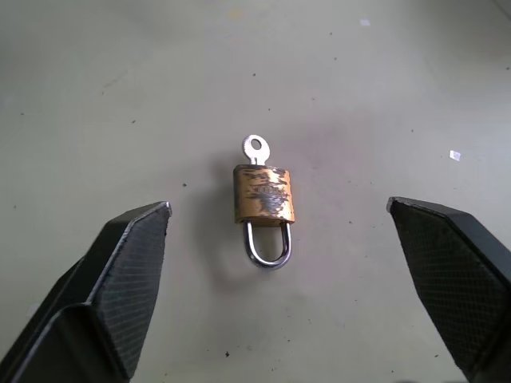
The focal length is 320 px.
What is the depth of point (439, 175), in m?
0.144
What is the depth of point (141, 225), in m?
0.078
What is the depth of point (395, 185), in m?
0.139
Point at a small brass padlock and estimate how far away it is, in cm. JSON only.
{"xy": [265, 196], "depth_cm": 12.1}
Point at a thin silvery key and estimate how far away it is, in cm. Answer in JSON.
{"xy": [255, 148], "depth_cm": 14.0}
